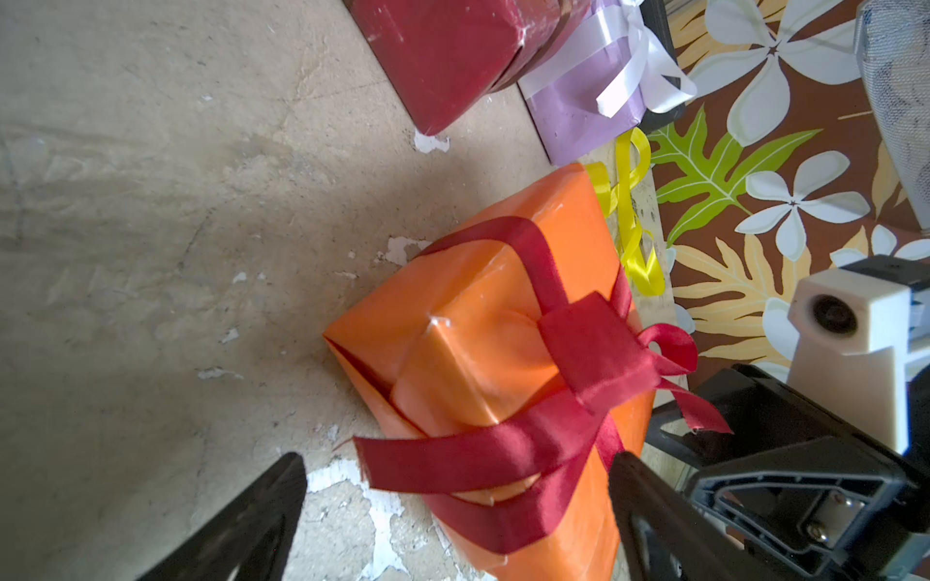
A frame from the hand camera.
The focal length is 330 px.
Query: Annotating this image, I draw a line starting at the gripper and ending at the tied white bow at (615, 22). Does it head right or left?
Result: right
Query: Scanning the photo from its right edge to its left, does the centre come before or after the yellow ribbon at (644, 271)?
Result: after
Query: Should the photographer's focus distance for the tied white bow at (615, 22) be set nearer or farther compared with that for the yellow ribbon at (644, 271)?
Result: nearer
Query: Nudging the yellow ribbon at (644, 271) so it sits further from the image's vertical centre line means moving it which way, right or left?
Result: right
